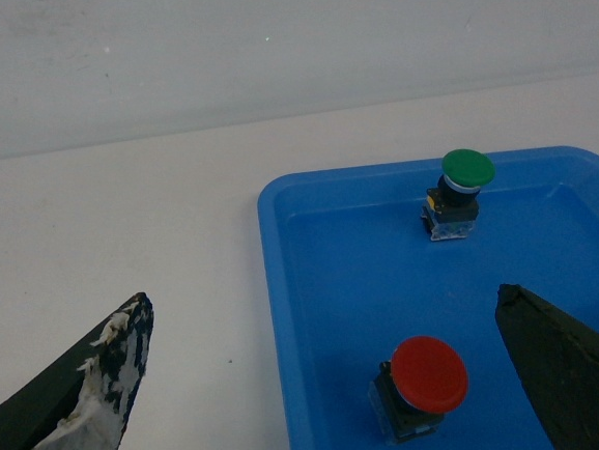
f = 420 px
If you rotated this photo by 180 degrees, would the red button at (428, 371) be the lower of the two, compared with the green-capped button at (469, 169)?
(1) no
(2) yes
(1) no
Suppose a depth sensor's output is colored so far things are bright and near things are dark. Which of the green-capped button at (469, 169) or the red button at (428, 371) shows up brighter?
(1) the green-capped button
(2) the red button
(1) the green-capped button
Is 'go right' good advice for getting the gripper to the green-capped button at (469, 169), judging by the camera view?
(1) no
(2) yes
(2) yes
